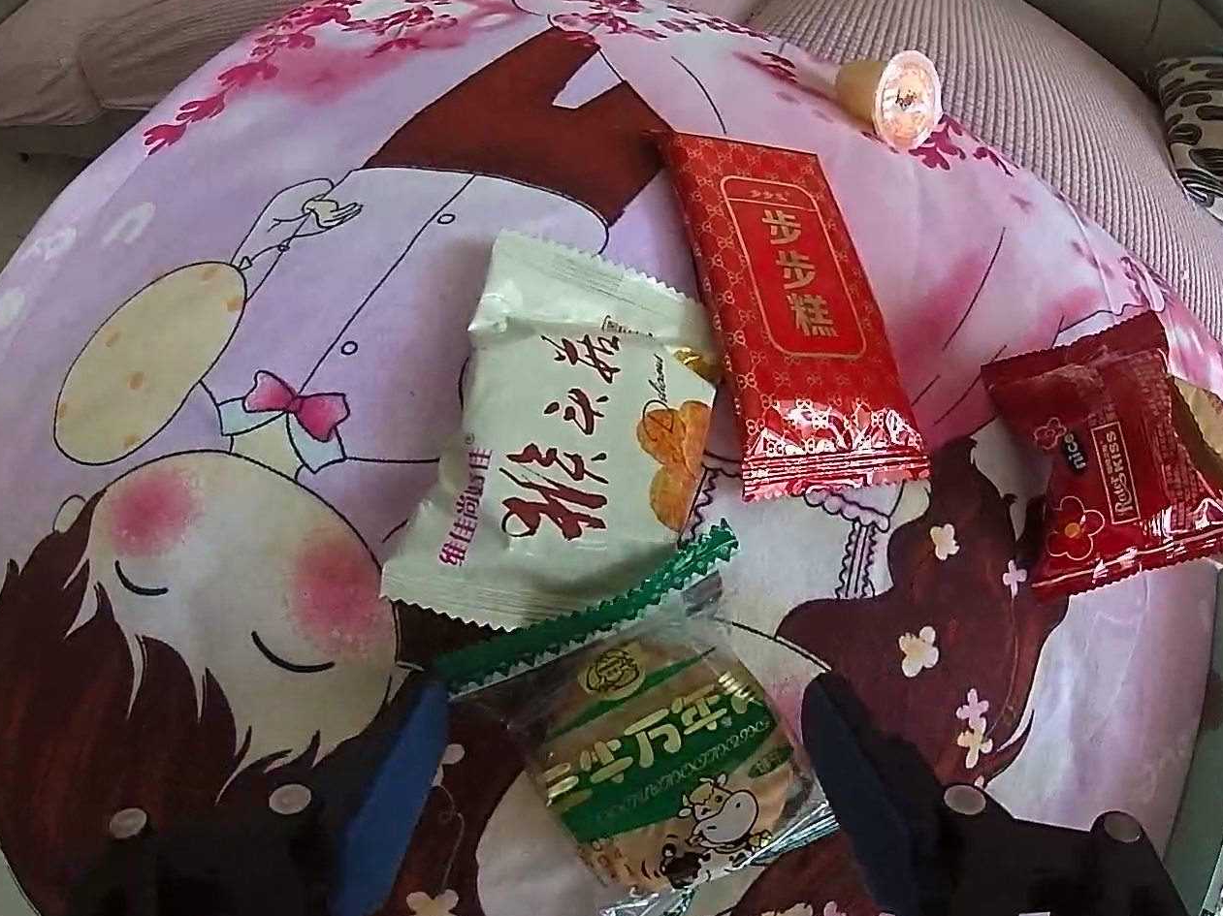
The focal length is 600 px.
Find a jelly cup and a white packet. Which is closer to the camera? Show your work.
Jelly cup: at (899, 98), depth ≈ 17.6 cm
White packet: at (565, 441), depth ≈ 11.6 cm
Depths: 11.6 < 17.6
Closer: white packet
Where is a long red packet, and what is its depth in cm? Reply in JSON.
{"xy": [793, 307], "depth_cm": 14.1}
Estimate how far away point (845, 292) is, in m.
0.148
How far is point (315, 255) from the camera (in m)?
0.130
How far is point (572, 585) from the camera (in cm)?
11.4
